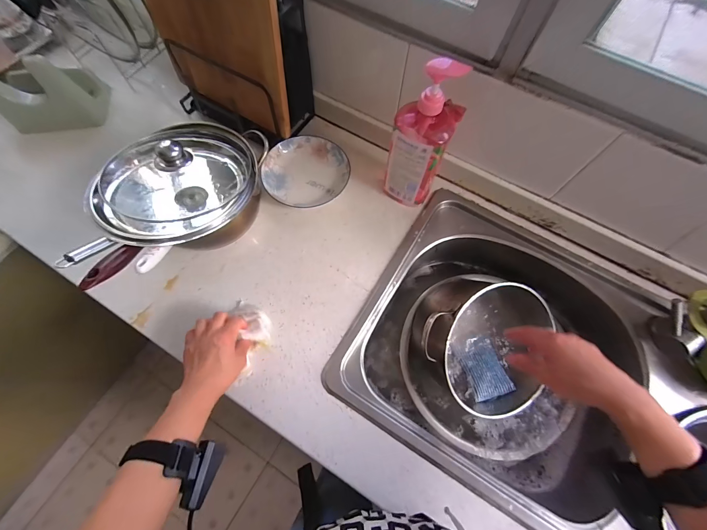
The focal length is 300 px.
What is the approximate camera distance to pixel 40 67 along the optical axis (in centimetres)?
56.0

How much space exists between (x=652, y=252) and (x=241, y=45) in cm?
79.3

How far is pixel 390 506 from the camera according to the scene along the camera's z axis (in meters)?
0.432

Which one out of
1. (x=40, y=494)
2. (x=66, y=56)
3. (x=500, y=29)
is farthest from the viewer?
(x=40, y=494)

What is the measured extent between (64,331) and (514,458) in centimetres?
141.2

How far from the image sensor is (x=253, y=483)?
1130 mm

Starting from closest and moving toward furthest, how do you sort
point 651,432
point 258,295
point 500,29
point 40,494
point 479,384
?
point 651,432 < point 500,29 < point 258,295 < point 479,384 < point 40,494

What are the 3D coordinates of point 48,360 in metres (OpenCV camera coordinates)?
(-1.082, 0.337, 1.071)

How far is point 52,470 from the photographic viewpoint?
1.058 meters

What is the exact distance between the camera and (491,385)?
60.4 centimetres

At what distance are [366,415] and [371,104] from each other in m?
0.676

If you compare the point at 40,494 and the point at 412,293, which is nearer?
the point at 412,293

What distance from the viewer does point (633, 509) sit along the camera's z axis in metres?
0.297

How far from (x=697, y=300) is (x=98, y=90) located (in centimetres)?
119.6

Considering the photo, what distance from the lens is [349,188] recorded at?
0.618m

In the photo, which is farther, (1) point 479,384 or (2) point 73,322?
(2) point 73,322

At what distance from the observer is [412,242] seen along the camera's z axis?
0.587 m

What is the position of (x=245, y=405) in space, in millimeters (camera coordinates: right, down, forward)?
(-172, 223, 481)

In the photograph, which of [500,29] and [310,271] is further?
[310,271]

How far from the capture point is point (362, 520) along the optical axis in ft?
1.028

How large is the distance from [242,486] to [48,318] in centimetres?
88.3

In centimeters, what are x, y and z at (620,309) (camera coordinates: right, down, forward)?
(49.1, 8.2, 55.6)

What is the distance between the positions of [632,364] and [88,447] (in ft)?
5.402
